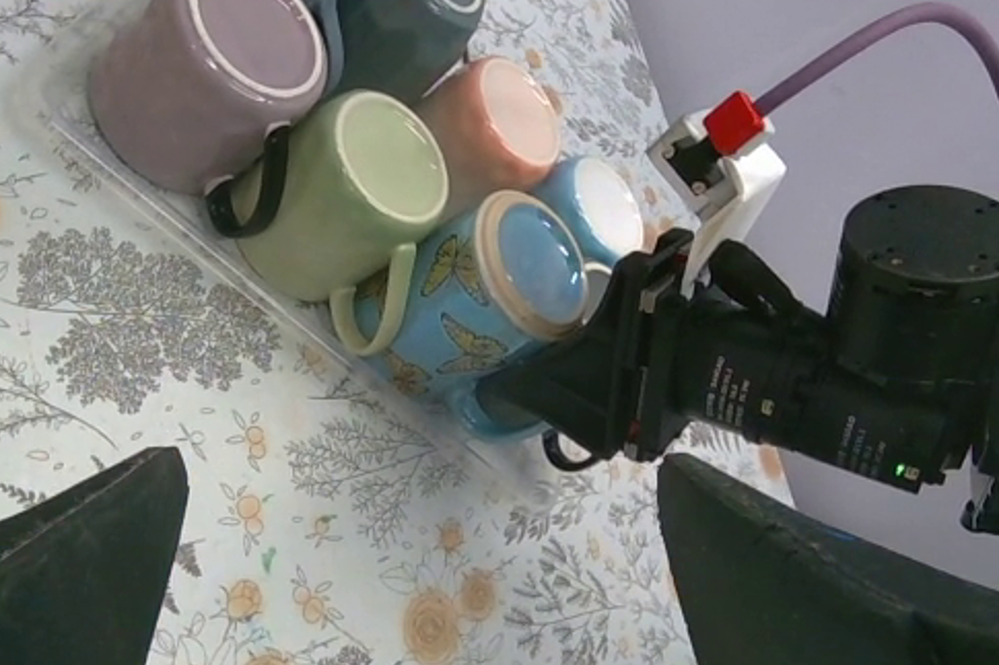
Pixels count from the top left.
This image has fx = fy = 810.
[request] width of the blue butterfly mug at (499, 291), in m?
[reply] 0.074m.
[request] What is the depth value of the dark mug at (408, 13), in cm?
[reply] 42.8cm.
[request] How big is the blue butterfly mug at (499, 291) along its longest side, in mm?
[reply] 128mm.
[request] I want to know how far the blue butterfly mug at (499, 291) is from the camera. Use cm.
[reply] 38.8cm.
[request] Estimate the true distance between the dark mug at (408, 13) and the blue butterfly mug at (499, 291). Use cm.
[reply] 16.4cm.
